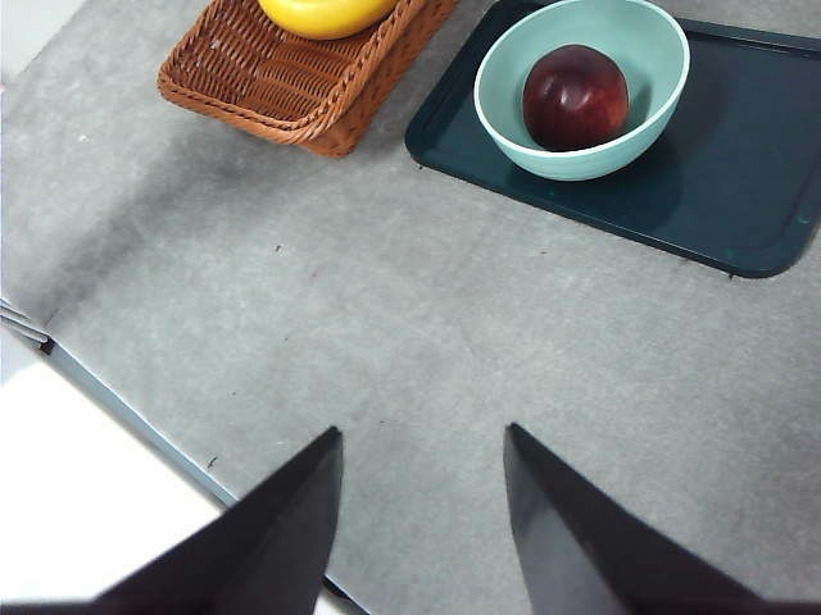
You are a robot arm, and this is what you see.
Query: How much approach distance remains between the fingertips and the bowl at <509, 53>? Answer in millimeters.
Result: Approximately 299 mm
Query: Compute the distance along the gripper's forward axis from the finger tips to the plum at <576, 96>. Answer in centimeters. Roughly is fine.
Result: Approximately 25 cm
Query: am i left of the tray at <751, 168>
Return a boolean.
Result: True
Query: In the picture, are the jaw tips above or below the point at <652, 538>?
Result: Above
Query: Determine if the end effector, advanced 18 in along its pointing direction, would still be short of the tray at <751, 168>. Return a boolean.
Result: False
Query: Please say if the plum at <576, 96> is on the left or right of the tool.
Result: Right
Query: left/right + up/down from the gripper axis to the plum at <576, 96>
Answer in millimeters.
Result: Right: 88 mm / up: 64 mm
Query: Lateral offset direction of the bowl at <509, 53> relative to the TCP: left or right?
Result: Right
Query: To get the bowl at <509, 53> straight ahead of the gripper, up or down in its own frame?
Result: Up
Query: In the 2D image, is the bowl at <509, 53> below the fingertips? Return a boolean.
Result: False
